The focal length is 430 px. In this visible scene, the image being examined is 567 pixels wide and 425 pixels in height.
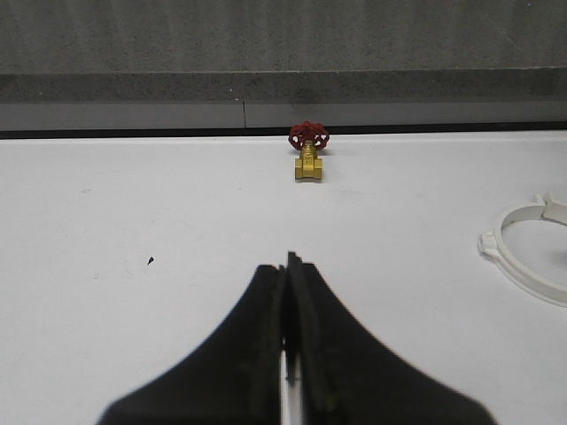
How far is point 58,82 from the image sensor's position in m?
0.574

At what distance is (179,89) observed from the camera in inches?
22.79

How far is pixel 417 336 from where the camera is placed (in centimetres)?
37.2

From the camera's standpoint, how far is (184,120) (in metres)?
0.615

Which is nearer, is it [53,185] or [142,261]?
[142,261]

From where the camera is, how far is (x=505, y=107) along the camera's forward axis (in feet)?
1.938

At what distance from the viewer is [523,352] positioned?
35.8 centimetres

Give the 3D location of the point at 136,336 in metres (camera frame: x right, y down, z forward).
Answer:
(-0.128, 0.124, 0.379)

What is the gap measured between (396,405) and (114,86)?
59.3 cm

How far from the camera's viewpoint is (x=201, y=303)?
0.404m

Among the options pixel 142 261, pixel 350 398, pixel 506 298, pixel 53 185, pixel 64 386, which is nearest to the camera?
pixel 350 398

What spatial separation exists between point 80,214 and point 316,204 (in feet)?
0.894

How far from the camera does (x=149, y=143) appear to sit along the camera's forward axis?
611mm

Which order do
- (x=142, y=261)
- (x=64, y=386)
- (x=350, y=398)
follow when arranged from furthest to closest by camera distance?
(x=142, y=261) → (x=64, y=386) → (x=350, y=398)

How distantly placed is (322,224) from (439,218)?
0.428 feet

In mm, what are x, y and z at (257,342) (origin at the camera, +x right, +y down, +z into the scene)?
(-5, 27, 80)

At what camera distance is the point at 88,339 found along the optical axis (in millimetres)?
377

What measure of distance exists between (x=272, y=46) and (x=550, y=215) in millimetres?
379

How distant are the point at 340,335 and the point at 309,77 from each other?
0.514 m

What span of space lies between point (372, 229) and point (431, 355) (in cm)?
14.9

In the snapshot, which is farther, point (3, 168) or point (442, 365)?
point (3, 168)

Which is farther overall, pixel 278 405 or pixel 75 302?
pixel 75 302

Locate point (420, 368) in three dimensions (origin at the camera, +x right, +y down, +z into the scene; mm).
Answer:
(108, 140, 349)
